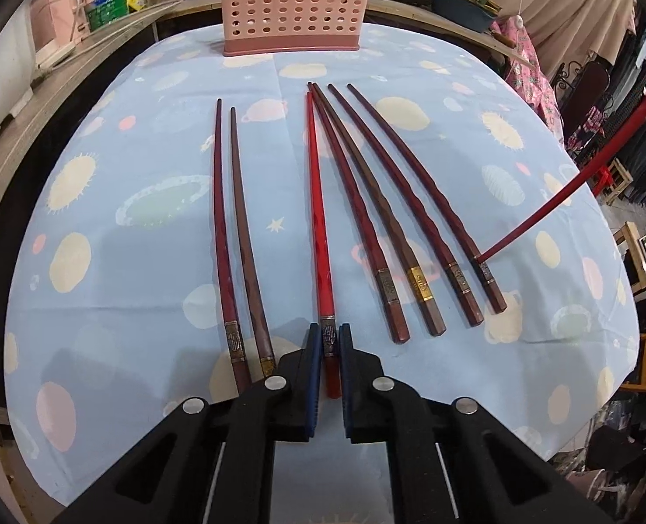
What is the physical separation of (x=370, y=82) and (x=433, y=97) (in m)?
0.074

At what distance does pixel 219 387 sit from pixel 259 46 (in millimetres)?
366

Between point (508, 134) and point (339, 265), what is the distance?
0.277 metres

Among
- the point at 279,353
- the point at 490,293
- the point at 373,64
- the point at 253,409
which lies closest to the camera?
the point at 253,409

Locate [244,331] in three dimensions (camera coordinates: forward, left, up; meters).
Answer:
(0.128, 0.039, -0.035)

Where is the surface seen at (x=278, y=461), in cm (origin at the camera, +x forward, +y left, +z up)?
(10.1, 2.2, -9.5)

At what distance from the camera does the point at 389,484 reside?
9.8 centimetres

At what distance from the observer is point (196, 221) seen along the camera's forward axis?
0.150m

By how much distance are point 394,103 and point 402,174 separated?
4.16 inches

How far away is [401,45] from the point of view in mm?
325

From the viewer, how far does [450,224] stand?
167 mm

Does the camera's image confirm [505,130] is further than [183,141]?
Yes

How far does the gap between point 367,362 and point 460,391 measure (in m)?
0.079

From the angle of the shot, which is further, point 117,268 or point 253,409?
point 117,268

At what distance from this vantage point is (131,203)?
15.1 cm

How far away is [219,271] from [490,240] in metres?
0.179

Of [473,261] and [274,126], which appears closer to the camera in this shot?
[473,261]

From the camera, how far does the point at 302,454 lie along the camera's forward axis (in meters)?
0.104

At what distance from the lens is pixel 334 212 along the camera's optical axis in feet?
0.530

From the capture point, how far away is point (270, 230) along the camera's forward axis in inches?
6.00

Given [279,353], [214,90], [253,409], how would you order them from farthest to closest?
[214,90], [279,353], [253,409]

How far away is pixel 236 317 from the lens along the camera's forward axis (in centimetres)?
12.9

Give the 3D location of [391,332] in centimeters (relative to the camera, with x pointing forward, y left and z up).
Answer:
(13.4, -3.5, -3.7)
